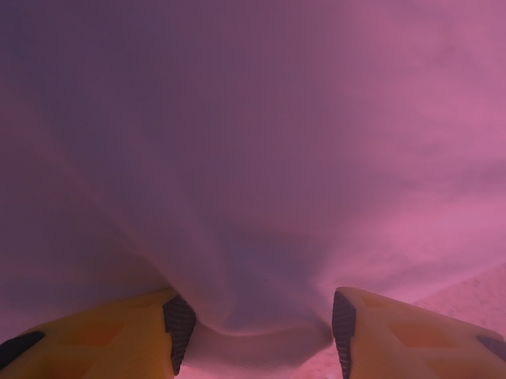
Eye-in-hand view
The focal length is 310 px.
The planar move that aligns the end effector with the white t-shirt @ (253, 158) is 1 mm to the left and 44 mm up.
